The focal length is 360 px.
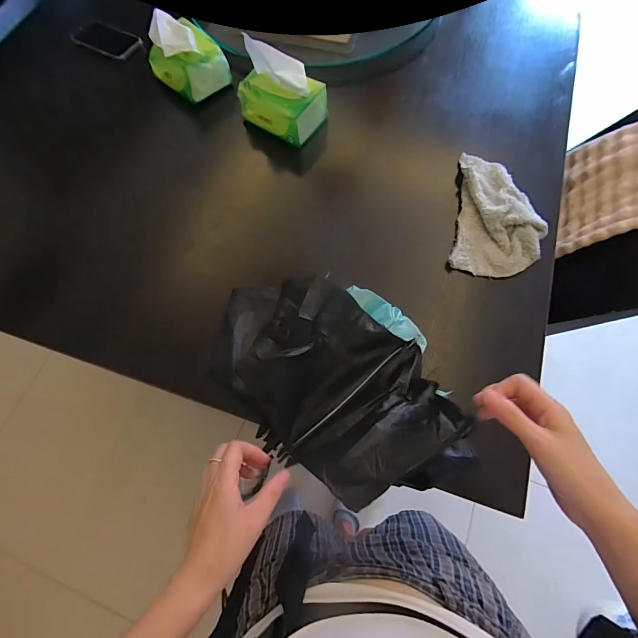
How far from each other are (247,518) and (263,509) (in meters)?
0.016

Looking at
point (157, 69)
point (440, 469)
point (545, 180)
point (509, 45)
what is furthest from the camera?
point (509, 45)

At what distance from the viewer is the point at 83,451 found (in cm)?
144.6

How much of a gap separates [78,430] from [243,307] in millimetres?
1330

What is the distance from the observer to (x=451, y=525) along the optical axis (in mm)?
1141

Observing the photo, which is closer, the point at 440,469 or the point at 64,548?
the point at 440,469

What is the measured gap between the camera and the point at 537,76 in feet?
2.405

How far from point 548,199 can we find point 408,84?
0.354m

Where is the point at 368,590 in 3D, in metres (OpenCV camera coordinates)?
(0.047, 0.257, 0.339)

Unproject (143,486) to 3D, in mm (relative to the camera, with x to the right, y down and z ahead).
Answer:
(-778, 744, 1588)

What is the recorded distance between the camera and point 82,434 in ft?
4.719

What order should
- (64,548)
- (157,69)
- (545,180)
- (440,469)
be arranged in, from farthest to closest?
1. (64,548)
2. (157,69)
3. (545,180)
4. (440,469)

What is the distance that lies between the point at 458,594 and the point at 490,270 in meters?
0.416

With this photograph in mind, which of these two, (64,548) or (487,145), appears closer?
(487,145)

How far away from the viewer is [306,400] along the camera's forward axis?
414mm

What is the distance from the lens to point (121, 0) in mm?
1387

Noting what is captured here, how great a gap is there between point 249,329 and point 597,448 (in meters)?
1.561

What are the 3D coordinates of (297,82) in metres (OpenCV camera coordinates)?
(-0.035, -0.394, 0.597)

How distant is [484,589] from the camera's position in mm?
383

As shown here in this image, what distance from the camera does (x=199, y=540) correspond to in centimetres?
29.9

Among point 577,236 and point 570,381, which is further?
point 570,381

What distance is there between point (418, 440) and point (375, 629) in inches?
6.10

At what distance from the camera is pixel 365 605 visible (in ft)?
1.064
